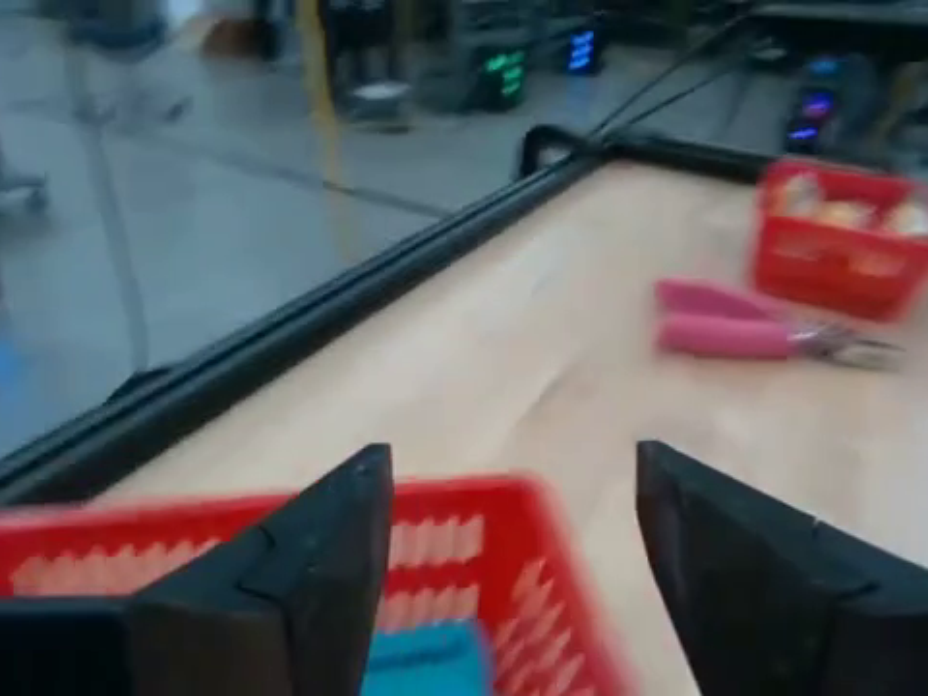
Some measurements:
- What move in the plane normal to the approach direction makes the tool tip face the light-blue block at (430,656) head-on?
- You'd go 0.6 inches to the left and 3.4 inches down.
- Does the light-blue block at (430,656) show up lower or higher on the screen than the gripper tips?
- The light-blue block at (430,656) is lower in the image.
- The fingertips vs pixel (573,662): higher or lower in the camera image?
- The fingertips are higher in the camera image.
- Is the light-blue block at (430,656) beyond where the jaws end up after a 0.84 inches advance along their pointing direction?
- Yes.
